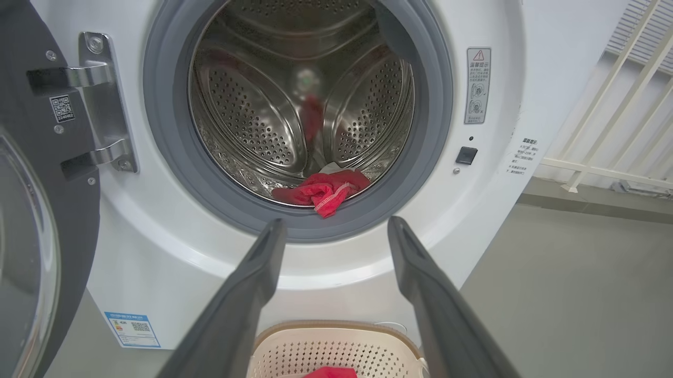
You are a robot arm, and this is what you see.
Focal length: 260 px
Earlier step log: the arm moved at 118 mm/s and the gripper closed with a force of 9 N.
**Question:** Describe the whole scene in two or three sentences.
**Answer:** A white front-loading washing machine stands with its round door open to the left, and some red fabric lies at the bottom of its metal drum. Two dark gripper fingers reach in from the bottom of the view, with a light-coloured perforated basket between them that has something red in it. The floor is grey, and pale rails are visible at the right.

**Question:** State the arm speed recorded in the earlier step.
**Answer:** 118 mm/s

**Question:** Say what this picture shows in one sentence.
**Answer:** A gripper is in front of an open front-loading washing machine with red fabric in its drum, with a light-coloured basket below.

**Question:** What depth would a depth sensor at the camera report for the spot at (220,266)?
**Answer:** 38.6 cm

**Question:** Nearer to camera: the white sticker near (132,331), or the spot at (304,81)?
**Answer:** the white sticker near (132,331)

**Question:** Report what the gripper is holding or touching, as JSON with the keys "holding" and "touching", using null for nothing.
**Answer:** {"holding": null, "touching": null}

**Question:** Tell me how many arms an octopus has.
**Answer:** An octopus has eight arms.

